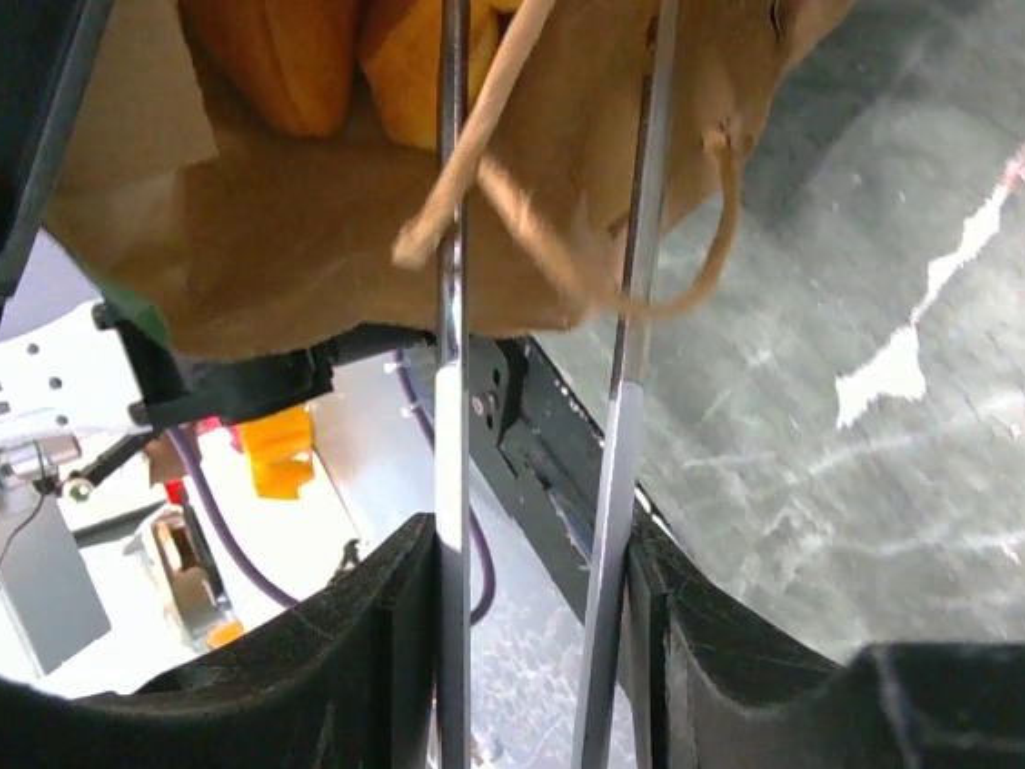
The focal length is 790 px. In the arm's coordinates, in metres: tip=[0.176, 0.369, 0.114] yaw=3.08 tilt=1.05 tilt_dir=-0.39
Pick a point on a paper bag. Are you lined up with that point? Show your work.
Paper bag: pixel (226, 219)
Spot straight below the gripper: (908, 386)
Error right in the image ≈ -0.092 m
Error up in the image ≈ 0.039 m
Image right, in the arm's axes = (cos(yaw), sin(yaw)) = (cos(3.08), sin(3.08)) = (-0.998, 0.062)
Image up, in the arm's axes = (-sin(yaw), cos(yaw)) = (-0.062, -0.998)
Move = error right × image right + error up × image up = -0.092 × (-0.998, 0.062) + 0.039 × (-0.062, -0.998) = (0.089, -0.045) m
Target = tip + move = (0.176, 0.369) + (0.089, -0.045) = (0.265, 0.324) m
Length of the move = √(0.089² + (-0.045)²) = 0.100 m
Lined up (within 0.02 m)? 0.100 ≥ 0.02, so no
